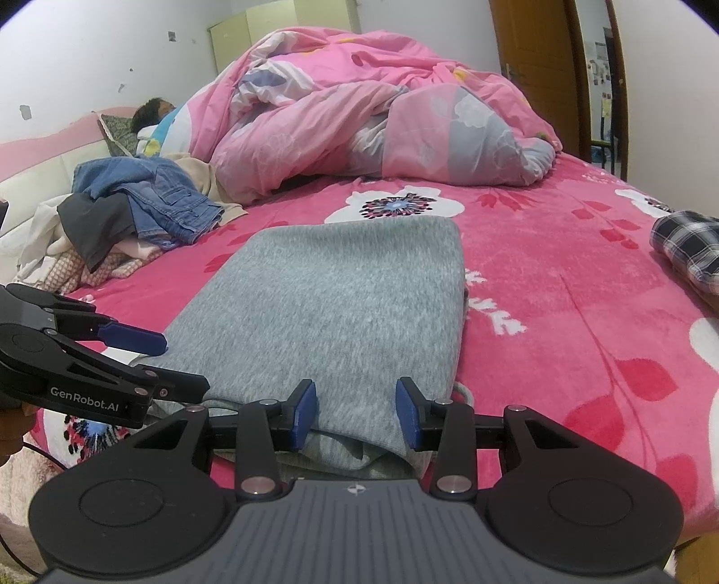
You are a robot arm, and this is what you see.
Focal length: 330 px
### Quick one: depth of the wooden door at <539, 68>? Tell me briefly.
The depth is 1.606m.

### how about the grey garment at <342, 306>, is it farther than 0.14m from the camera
yes

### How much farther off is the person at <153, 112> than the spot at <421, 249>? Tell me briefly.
The person at <153, 112> sits 0.806m further back.

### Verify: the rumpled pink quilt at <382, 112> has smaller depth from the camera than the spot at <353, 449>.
no

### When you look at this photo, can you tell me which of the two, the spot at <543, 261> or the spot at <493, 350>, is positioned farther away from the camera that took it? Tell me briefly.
It would be the spot at <543, 261>.

